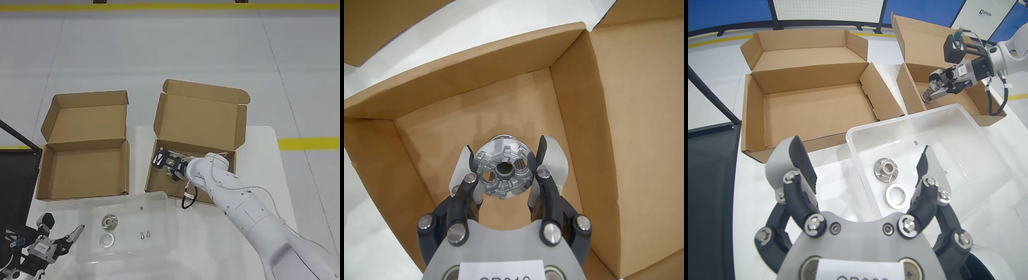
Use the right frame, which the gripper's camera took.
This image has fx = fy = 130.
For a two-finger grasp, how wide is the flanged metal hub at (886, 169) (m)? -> 0.055 m
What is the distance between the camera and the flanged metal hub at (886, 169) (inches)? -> 11.6 in
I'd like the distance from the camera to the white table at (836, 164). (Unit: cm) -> 29.6 cm
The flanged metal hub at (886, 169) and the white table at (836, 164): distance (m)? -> 0.117 m
